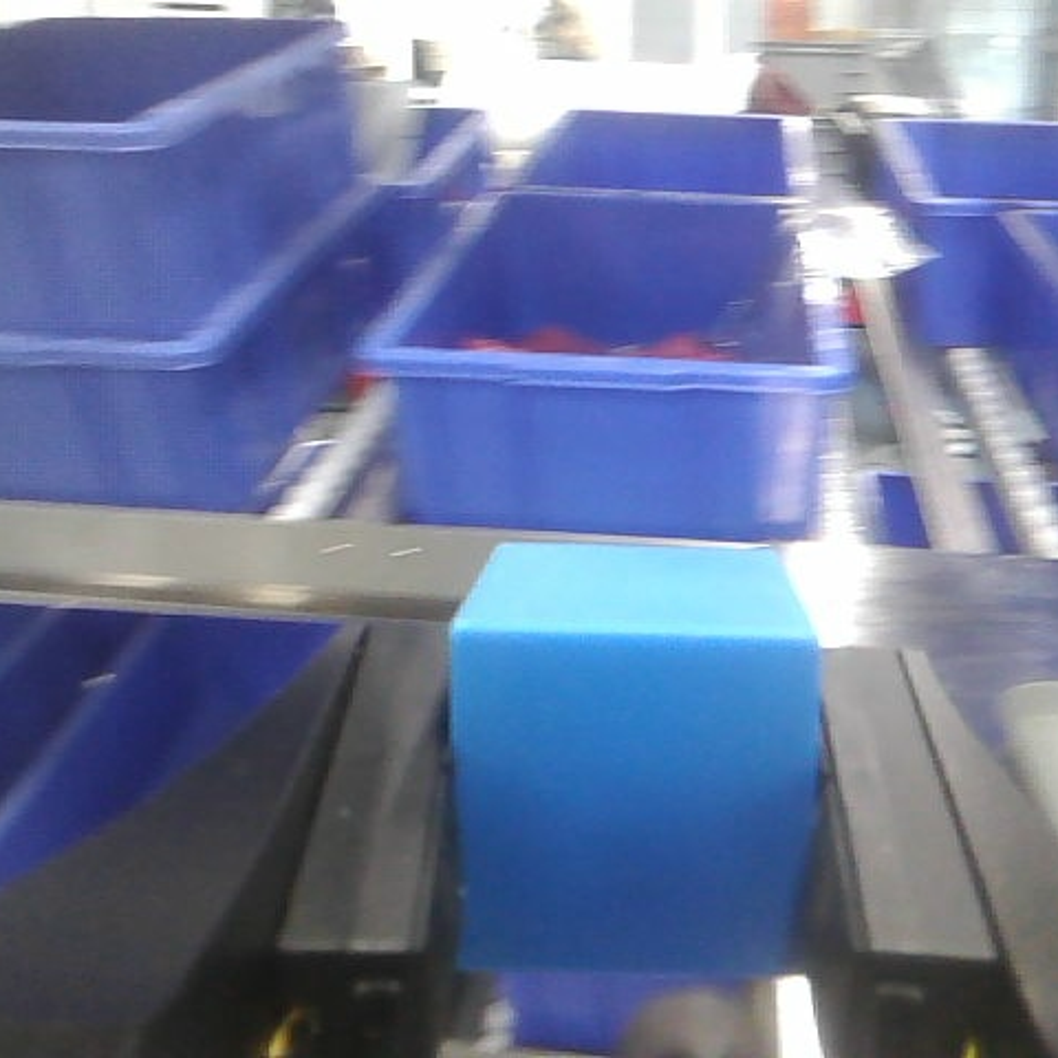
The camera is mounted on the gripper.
Give your best guess for how wide the blue block seen at (x=635, y=684) is. Tell me briefly. I'd estimate 3.3 cm.
Please tell me the depth of the blue bin seen at (x=512, y=439) as seen from the camera. Tell me briefly. It's 79.9 cm away.
What's the depth of the blue block seen at (x=635, y=684) in this frame? Tell me briefly. Looks like 9.8 cm.
